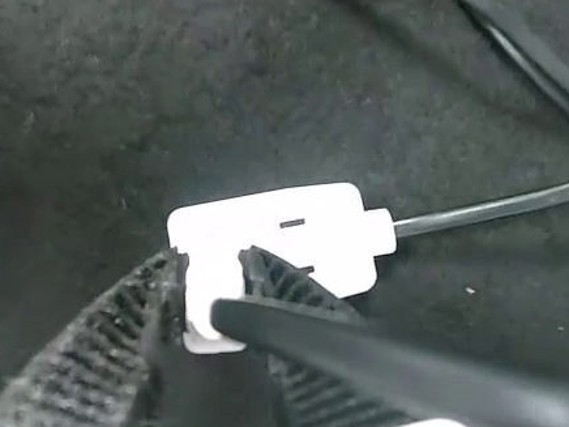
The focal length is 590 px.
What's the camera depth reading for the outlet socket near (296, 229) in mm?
141 millimeters
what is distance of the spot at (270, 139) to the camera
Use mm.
167 millimeters
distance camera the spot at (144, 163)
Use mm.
166 millimeters
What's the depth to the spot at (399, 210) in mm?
166 millimeters
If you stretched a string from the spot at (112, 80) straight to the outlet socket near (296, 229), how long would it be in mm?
73 millimeters
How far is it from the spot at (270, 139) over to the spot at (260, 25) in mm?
34 millimeters
